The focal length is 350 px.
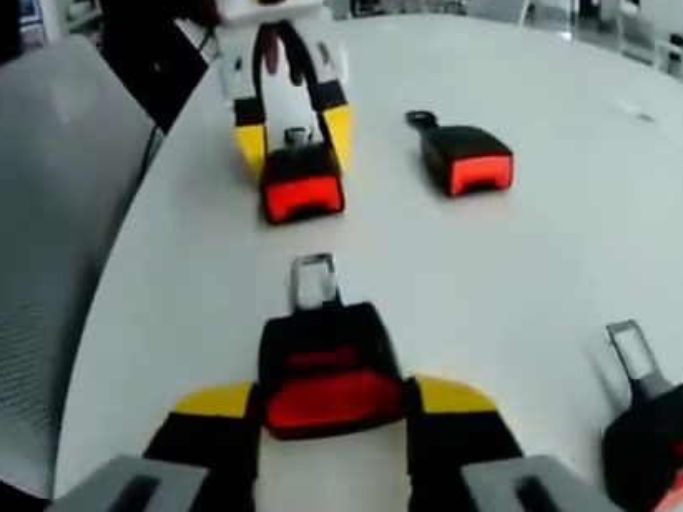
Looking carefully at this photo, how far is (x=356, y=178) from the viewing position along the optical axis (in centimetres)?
25.5

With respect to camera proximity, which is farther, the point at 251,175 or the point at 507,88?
the point at 507,88

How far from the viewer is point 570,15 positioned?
3777 millimetres

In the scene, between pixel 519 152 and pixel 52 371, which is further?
pixel 519 152

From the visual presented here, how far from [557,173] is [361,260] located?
0.582 feet

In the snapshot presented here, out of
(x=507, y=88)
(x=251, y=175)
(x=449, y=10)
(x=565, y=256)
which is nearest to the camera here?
(x=565, y=256)

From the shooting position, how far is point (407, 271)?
179mm

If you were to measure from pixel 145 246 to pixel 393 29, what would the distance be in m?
1.076

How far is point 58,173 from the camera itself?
0.217 meters

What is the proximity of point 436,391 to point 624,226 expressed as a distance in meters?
0.189

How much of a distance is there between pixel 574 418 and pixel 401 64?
0.579 metres

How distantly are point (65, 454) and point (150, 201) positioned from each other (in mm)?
220

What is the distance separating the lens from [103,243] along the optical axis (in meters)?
0.250

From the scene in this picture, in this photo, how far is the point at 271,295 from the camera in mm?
177

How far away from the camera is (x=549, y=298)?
15.3cm

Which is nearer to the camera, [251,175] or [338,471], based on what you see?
[338,471]

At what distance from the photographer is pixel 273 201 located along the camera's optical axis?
0.690ft

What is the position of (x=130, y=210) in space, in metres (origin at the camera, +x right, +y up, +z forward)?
(-0.184, 0.037, 0.265)

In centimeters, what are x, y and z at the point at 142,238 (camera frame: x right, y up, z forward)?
(-14.7, 1.1, 22.9)

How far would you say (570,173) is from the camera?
0.231 m

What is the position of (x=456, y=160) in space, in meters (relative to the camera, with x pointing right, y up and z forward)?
(0.071, 0.057, 0.201)

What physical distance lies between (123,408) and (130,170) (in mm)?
284

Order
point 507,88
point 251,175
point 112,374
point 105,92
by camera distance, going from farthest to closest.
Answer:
point 507,88 > point 105,92 > point 251,175 > point 112,374
